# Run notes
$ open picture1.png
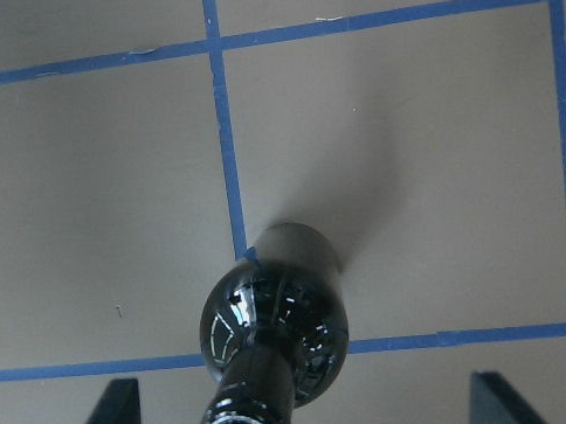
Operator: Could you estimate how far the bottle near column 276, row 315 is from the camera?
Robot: 23.7 centimeters.
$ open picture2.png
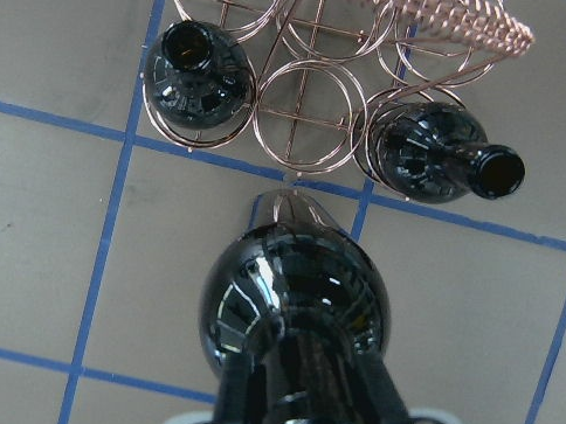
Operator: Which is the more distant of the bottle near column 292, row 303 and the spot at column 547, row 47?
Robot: The spot at column 547, row 47.
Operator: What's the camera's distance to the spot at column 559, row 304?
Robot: 58.0 centimeters.
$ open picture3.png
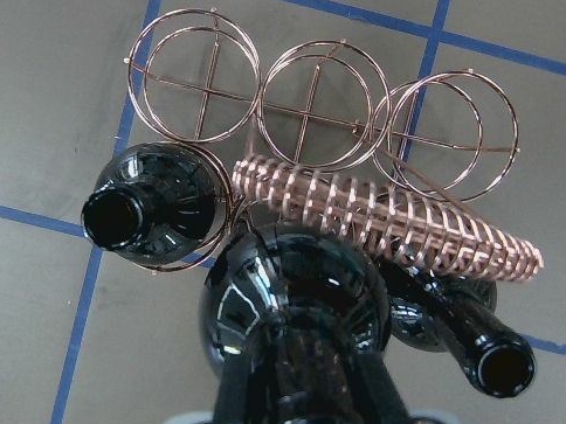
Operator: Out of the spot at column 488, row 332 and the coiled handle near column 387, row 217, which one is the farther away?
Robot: The spot at column 488, row 332.
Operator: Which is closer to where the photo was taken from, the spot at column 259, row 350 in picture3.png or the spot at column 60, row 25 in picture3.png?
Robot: The spot at column 259, row 350 in picture3.png.
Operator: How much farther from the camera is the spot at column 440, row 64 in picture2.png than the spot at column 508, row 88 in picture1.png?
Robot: 14.1 centimeters.
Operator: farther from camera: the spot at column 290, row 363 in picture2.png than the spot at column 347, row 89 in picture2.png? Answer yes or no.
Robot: No.
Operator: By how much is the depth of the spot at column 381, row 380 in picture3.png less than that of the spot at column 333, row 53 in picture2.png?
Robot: 37.2 centimeters.
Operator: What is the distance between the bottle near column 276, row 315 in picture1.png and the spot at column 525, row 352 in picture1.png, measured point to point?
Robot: 25.3 centimeters.
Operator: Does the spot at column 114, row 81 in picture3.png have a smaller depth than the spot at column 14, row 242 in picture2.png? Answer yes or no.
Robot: Yes.
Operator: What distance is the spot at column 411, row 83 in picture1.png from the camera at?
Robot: 38.6 centimeters.
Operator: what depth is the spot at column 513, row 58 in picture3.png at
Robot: 46.4 centimeters.
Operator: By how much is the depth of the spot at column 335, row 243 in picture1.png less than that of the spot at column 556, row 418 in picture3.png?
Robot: 10.8 centimeters.
